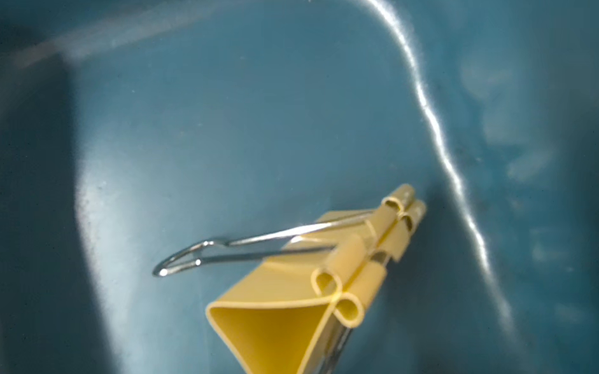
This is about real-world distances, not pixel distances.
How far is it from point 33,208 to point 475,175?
120mm

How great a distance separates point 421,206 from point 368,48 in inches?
1.70

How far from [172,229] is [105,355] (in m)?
0.035

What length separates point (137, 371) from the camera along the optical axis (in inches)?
4.50

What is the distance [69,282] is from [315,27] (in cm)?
9.4

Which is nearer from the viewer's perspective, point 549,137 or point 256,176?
point 549,137

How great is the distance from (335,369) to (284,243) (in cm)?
3.2

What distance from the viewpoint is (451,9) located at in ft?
0.330

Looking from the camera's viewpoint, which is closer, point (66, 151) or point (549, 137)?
point (549, 137)

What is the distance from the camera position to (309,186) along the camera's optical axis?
0.383ft

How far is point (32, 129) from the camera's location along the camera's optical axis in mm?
121

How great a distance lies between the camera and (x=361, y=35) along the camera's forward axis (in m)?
0.119

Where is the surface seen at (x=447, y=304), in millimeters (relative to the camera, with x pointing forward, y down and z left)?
(112, 28, -38)

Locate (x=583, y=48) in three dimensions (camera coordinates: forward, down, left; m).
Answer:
(0.069, -0.021, -0.046)

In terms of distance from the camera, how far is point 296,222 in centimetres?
11.6

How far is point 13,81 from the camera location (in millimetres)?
121

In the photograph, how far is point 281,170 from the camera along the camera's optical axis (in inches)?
4.63

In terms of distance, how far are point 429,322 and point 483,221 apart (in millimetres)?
28

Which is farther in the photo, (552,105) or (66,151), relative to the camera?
(66,151)

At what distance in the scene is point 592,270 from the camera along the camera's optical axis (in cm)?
8.5

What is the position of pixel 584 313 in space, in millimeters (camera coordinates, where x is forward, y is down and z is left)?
(92, 25, -60)
